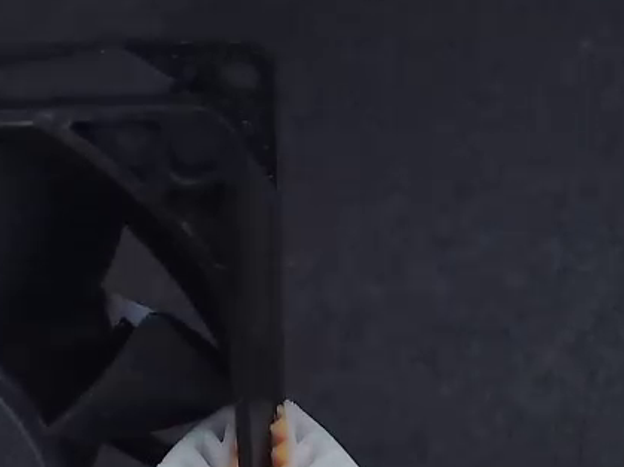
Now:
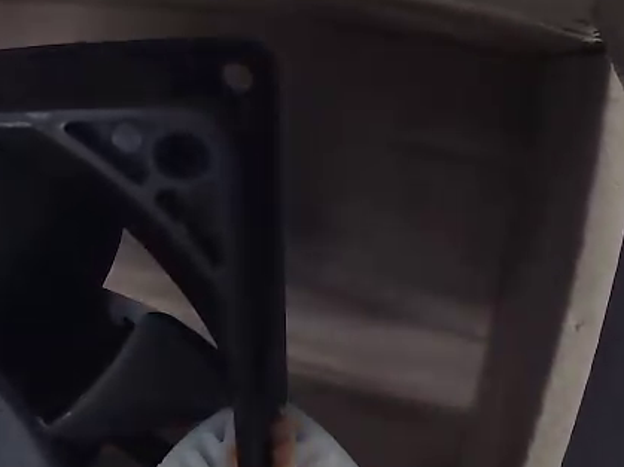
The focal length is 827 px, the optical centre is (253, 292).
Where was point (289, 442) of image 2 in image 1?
moved
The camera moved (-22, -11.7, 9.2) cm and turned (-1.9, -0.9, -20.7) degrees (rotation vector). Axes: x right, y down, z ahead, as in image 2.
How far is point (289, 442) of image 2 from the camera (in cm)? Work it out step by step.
Same point in image 1: it moved, so can't triangulate
Depth by eye ≈ 12.7 cm
